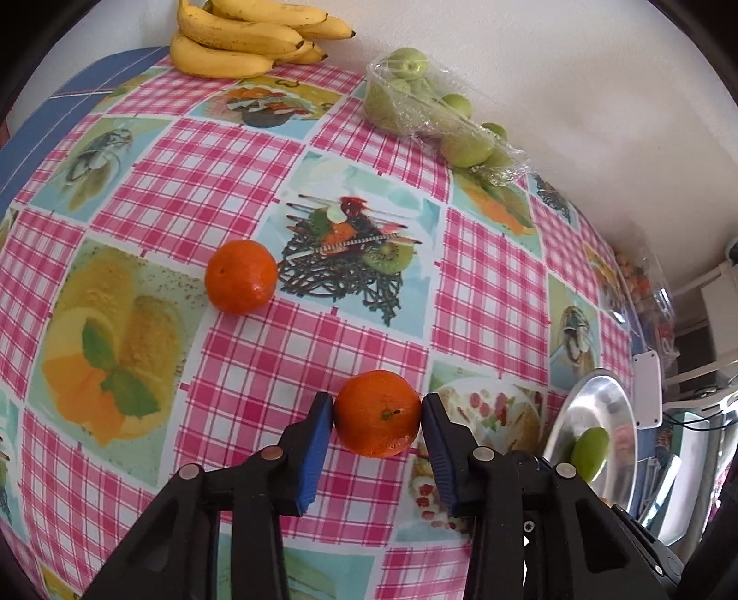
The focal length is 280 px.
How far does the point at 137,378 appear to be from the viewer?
4.19 inches

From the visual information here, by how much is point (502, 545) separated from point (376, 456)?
0.08m

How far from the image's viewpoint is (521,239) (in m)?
0.24

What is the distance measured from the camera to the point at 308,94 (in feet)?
0.69

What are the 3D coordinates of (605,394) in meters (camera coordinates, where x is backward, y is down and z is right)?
(-0.213, 0.071, 0.238)

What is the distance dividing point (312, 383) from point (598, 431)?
244mm

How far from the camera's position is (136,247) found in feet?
0.40

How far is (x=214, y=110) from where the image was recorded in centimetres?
16.5

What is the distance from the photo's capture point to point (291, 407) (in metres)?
0.13

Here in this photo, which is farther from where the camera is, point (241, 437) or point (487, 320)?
point (487, 320)

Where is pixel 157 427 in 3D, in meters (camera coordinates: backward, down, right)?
(-0.104, 0.051, -0.108)

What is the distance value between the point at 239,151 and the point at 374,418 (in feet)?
0.66

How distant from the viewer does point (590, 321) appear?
262mm

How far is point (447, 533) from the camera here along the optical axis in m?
0.14

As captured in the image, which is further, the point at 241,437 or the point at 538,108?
the point at 538,108

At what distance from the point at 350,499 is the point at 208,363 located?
102mm

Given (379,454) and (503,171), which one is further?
(503,171)

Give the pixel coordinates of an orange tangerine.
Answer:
[377,419]
